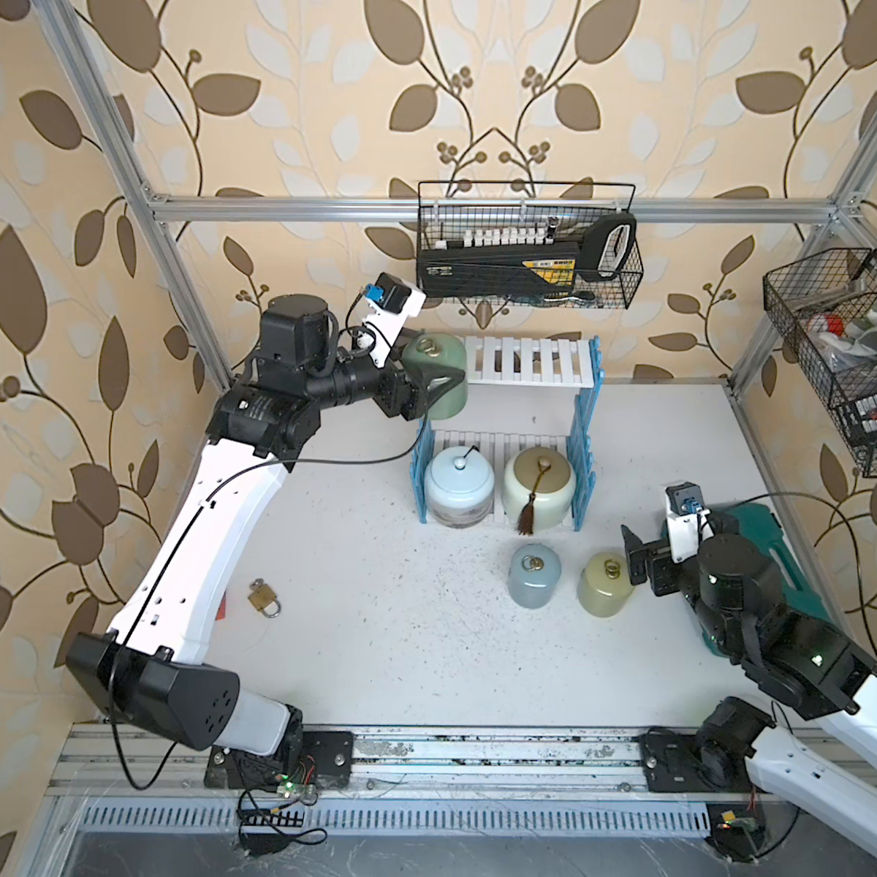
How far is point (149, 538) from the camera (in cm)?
99.4
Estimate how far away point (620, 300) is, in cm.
91.3
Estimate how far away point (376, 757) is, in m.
0.76
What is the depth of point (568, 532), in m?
0.99
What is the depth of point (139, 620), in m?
0.41
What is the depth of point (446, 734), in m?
0.78
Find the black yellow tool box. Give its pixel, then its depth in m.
(481, 269), 0.843 m
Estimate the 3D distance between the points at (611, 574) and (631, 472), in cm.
30.4
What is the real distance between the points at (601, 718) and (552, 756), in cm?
9.5
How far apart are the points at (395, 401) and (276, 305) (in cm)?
15.8
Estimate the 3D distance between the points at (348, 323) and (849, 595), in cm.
99.1
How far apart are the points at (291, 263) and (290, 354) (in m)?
0.61
